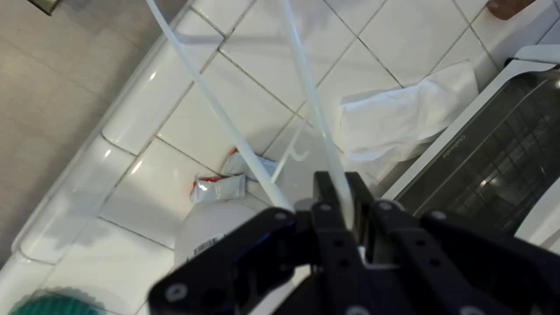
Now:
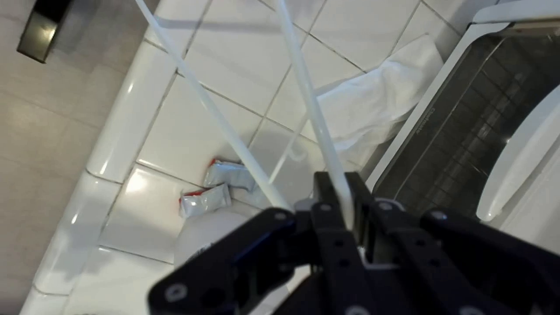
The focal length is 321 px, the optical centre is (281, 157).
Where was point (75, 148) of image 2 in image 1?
[66, 110]
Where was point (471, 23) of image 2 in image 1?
[513, 59]
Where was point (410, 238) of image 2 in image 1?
on the gripper
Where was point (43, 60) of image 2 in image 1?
[49, 12]
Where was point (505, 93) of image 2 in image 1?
[532, 132]
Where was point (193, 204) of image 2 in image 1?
[204, 189]
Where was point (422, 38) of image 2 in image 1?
[463, 63]
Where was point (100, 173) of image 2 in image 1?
[116, 141]
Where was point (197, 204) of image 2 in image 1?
[210, 191]
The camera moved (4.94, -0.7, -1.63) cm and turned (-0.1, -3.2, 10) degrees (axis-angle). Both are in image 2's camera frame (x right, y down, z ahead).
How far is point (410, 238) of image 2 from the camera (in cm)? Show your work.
In image 1: it moves with the camera, so can't triangulate
Depth by eye ≈ 10.0 cm
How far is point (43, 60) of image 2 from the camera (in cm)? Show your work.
In image 1: (49, 12)
Lens distortion: small
Corrected for the turn = (49, 12) rotated by (0.1, 3.2, -10) degrees = (55, 56)
Disparity in x = 55 - 43 = 12 px
Pixels from centre = 55 - 281 = -226 px
Depth = (focal length * move right - pixels from centre * move ahead) / disparity = (321 * 4.94 - (-226) * (-1.63)) / 12 = (1585.74 - 368.38) / 12 = 1217.36 / 12 = 101.4 cm
